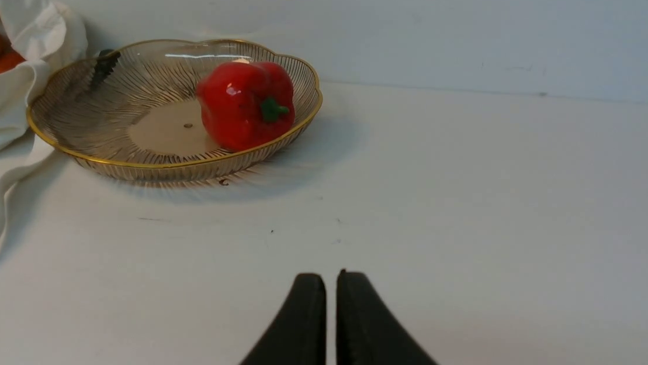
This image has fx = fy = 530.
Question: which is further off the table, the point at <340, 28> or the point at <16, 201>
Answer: point at <340, 28>

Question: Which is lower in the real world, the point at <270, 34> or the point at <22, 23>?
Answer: point at <270, 34>

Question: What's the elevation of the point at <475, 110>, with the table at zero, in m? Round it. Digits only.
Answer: 0.00

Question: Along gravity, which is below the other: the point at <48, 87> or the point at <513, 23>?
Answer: point at <48, 87>

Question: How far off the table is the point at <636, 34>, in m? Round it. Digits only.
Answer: 0.07

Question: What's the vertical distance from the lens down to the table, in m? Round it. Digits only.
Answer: 0.24

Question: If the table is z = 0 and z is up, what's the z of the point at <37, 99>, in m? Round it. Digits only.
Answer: 0.04

